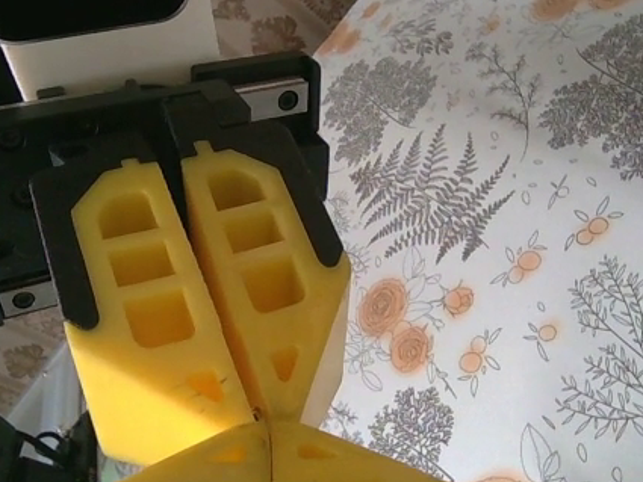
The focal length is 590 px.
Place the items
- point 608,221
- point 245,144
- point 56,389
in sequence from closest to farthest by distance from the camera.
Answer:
point 245,144
point 608,221
point 56,389

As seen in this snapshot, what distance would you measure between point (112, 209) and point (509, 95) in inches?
13.21

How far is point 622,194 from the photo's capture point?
0.302 m

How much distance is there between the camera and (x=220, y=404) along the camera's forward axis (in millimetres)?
95

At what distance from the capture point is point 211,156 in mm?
125

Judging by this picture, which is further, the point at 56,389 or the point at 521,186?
the point at 56,389

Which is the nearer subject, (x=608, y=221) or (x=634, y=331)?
(x=634, y=331)

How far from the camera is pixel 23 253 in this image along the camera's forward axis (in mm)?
143

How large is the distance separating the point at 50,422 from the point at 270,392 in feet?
2.320

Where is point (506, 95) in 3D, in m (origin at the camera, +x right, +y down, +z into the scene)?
(0.120, -0.095, 0.397)

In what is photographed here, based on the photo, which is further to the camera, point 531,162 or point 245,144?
point 531,162

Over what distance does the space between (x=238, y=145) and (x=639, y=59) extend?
29.1 cm

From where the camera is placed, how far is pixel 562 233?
0.316m

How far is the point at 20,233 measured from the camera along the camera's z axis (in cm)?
13.9

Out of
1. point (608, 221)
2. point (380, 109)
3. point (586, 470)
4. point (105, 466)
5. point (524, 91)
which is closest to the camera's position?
point (586, 470)

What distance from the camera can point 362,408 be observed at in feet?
1.162

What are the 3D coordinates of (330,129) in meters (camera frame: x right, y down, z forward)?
(0.007, -0.103, 0.544)

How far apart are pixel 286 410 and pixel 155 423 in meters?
0.023

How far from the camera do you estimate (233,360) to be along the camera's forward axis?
0.106 m

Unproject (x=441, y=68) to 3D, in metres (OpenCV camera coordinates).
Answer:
(0.092, -0.133, 0.464)

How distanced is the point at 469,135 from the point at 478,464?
21.2 centimetres

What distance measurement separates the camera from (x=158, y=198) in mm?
115

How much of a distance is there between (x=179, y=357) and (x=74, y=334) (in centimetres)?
1.8
